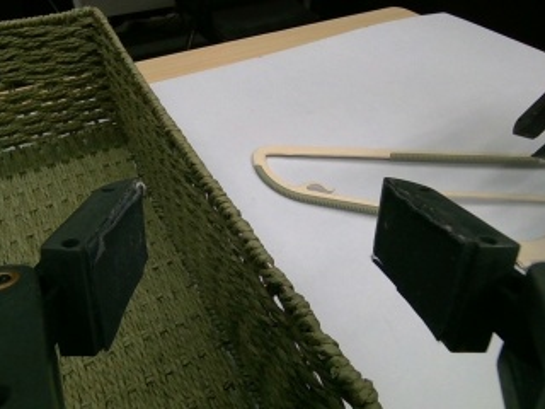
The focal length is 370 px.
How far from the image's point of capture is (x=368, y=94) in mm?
472

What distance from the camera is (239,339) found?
20.4 centimetres

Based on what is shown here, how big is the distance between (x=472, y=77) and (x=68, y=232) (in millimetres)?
580

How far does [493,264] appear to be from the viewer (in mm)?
76

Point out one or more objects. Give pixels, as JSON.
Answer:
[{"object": "hanger", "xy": [430, 155]}]

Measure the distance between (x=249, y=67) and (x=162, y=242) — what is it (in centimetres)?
30.9

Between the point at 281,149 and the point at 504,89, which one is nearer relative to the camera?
the point at 281,149

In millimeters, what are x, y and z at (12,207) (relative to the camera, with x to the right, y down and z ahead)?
(-217, 2, 289)

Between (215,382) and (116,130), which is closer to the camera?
(215,382)

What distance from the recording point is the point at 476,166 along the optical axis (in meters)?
0.393

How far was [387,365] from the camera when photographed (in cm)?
24.2

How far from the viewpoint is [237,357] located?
0.220m

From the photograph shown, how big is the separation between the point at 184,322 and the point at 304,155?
20.8 centimetres

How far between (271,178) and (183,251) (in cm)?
12.0

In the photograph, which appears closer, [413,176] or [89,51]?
[89,51]

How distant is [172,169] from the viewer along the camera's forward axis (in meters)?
0.211

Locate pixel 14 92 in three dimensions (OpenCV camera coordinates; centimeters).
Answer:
(-22.6, -9.8, 30.2)

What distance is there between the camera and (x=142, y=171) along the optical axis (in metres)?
0.318
